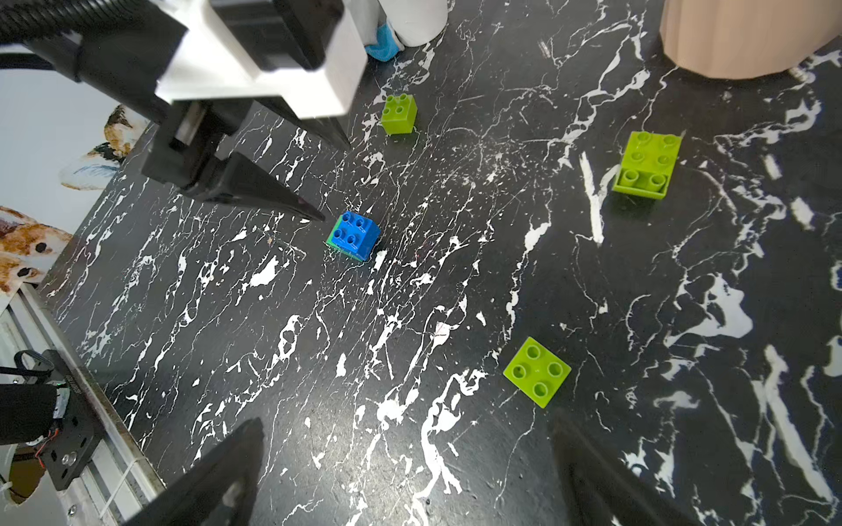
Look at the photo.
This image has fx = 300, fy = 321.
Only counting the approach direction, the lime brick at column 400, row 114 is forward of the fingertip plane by 11 inches.
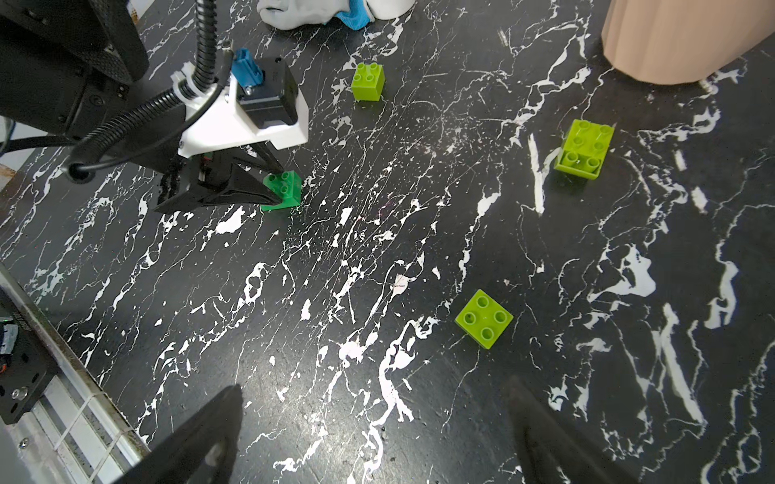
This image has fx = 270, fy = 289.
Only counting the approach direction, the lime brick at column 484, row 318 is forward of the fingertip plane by 4 inches.
